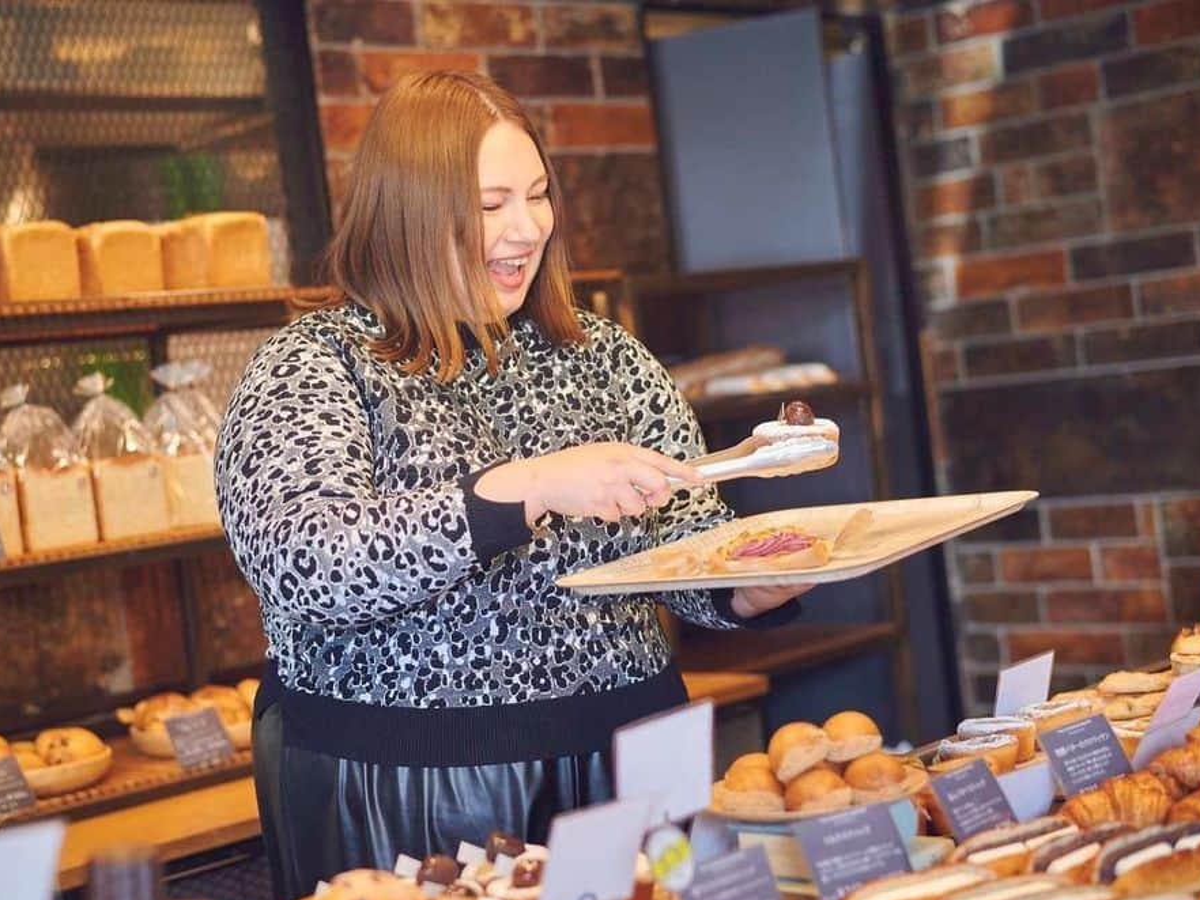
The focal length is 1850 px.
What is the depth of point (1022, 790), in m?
1.80
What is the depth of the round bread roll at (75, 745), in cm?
306.6
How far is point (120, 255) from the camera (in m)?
3.17
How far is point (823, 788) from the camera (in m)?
1.66
